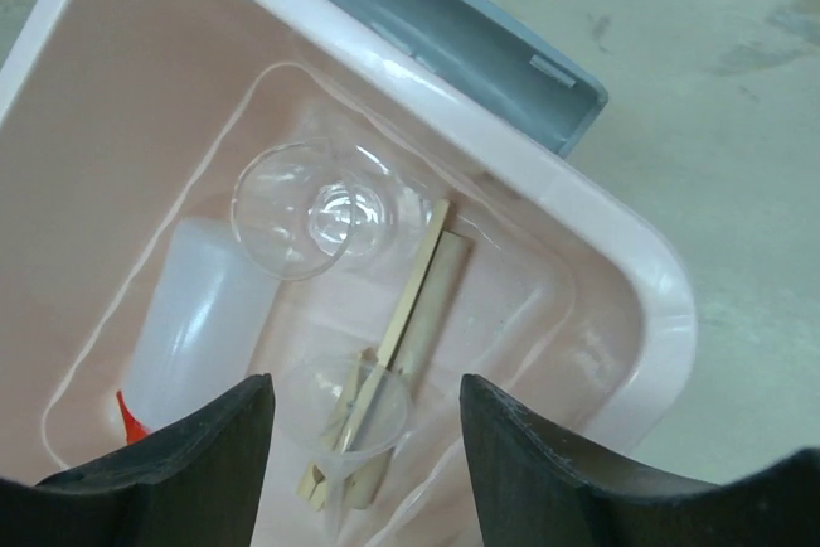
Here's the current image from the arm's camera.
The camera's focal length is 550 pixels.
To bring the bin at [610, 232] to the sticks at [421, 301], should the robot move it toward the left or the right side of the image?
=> left
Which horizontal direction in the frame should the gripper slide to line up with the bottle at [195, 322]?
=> left
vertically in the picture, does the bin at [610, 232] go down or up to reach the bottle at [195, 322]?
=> down
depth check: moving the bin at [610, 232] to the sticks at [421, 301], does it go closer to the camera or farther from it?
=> farther
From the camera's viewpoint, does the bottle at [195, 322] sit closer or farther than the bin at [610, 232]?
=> farther
